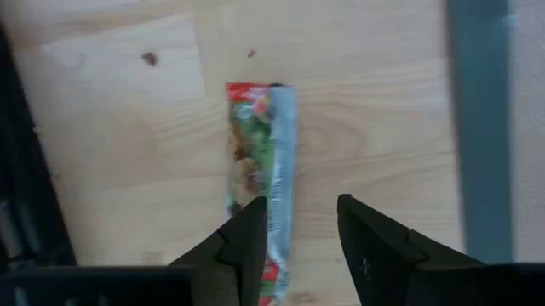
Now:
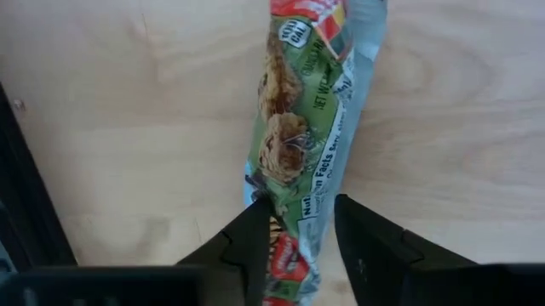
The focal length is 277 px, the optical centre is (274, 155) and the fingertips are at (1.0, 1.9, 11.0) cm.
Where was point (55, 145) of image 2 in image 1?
[80, 202]
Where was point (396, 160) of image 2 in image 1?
[319, 196]
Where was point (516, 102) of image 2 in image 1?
[384, 155]
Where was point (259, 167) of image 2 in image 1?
[234, 199]
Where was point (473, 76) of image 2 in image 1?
[355, 140]
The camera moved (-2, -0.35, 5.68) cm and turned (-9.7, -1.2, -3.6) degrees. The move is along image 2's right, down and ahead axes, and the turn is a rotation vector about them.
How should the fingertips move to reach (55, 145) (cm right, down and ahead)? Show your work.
In image 1: (80, 202)
Lens distortion: small
Without the rotation = (80, 202) rotated by (9.7, 1.2, 3.6) degrees = (89, 143)
Disparity in x = 89 - 55 = 34 px
Pixels from centre = 89 - 274 = -185 px
Depth = (focal length * move right - pixels from centre * move ahead) / disparity = (277 * (-2) - (-185) * 5.68) / 34 = (-554 - (-1050.8)) / 34 = 496.8 / 34 = 14.6 cm
Right of the camera ~ -11.7 cm
Down from the camera ~ -0.5 cm
From the fingertips = (right, down, depth) - fingertips = (-11.7, -0.5, 14.6) - (1.0, 1.9, 11.0) = (-12.7, -2.4, 3.6) cm
Between the fingers? no
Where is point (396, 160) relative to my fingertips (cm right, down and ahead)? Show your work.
In image 1: (319, 196)
Lens distortion: small
Without the rotation = (319, 196) rotated by (9.7, 1.2, 3.6) degrees = (323, 152)
Disparity in x = 323 - 396 = -73 px
Pixels from centre = 323 - 274 = 49 px
Depth = (focal length * move right - pixels from centre * move ahead) / disparity = (277 * (-2) - 49 * 5.68) / (-73) = (-554 - 278.32) / (-73) = -832.32 / (-73) = 11.4 cm
Right of the camera = (x - centre x) * depth / focal length = (396 - 274) * 11.4 / 277 = 5.0 cm
Down from the camera = (y - centre y) * depth / focal length = (160 - 155) * 11.4 / 277 = 0.2 cm
From the fingertips = (right, down, depth) - fingertips = (5.0, 0.2, 11.4) - (1.0, 1.9, 11.0) = (4.0, -1.7, 0.4) cm
Between the fingers? maybe
